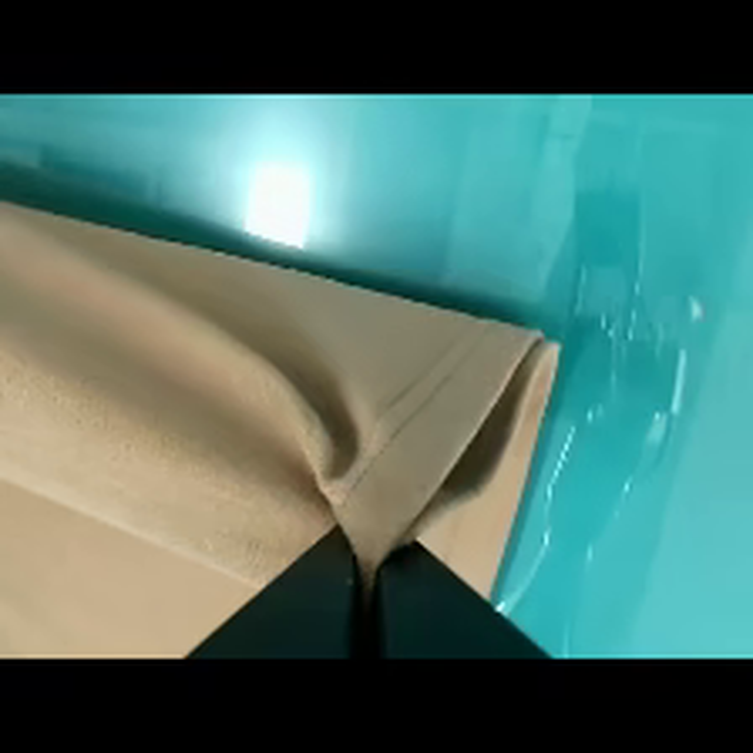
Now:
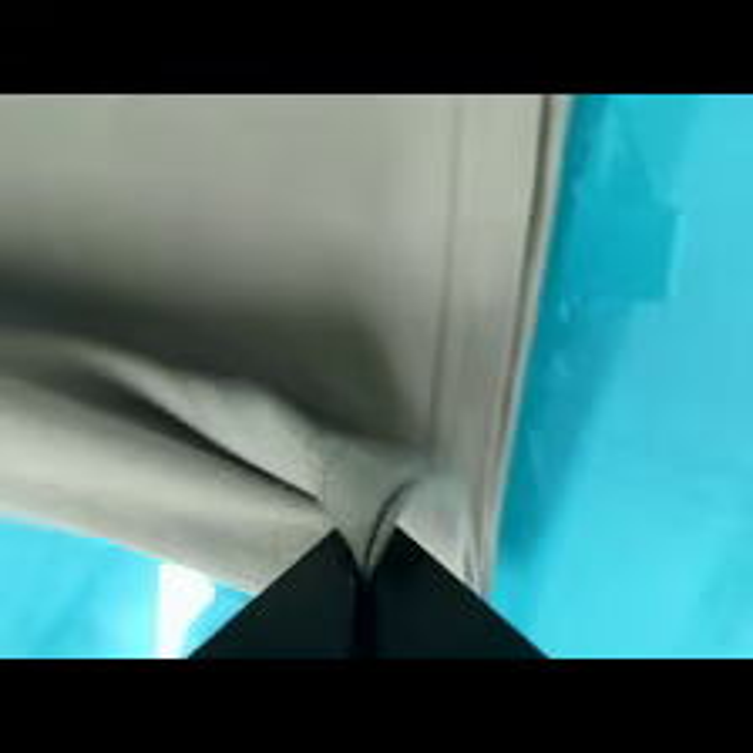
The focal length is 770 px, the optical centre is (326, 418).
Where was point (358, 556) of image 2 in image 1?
on the gripper
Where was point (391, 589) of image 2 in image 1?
on the gripper
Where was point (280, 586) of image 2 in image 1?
on the gripper
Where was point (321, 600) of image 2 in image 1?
on the gripper
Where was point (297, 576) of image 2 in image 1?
on the gripper
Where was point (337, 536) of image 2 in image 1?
on the gripper
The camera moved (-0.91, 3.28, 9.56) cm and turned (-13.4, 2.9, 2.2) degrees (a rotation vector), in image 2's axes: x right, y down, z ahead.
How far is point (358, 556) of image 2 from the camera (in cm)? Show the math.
Same point in image 1: it moves with the camera, so can't triangulate
Depth ~ 14.4 cm
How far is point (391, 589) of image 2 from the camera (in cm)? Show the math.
Same point in image 1: it moves with the camera, so can't triangulate
Depth ~ 12.9 cm
